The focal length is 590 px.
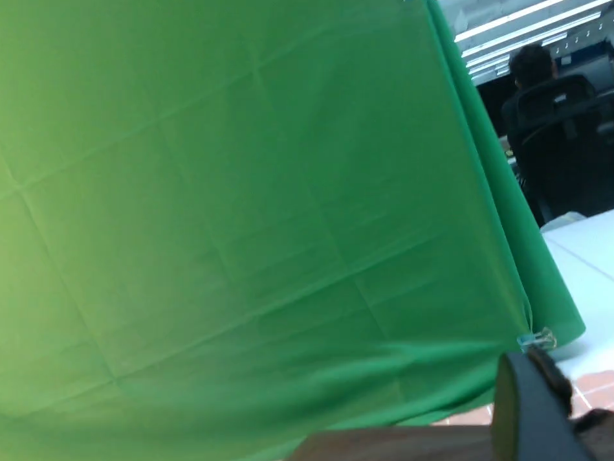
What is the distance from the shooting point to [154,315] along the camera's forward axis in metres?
0.76

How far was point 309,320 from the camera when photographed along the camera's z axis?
2.367 feet

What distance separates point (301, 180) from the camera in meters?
0.69

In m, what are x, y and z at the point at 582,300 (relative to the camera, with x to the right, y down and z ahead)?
(0.421, 0.107, 0.865)

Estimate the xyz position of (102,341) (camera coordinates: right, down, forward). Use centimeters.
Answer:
(-25.9, 14.2, 77.5)

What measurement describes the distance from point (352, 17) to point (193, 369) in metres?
0.47

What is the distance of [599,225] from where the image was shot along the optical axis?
124.1 cm

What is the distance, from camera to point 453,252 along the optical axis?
0.68 m

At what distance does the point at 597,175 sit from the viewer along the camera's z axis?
2.04 m

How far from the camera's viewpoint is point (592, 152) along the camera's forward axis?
2.04 m

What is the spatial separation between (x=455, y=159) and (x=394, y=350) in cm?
24.2

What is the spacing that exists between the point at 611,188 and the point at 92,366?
6.197 feet

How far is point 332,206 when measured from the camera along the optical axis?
69.4 cm

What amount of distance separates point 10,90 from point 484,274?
612mm

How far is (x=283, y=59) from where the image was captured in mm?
676

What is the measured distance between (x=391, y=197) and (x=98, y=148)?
0.36 m

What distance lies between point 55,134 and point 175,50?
185mm

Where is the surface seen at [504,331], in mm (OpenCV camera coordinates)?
(237, 122, 685)
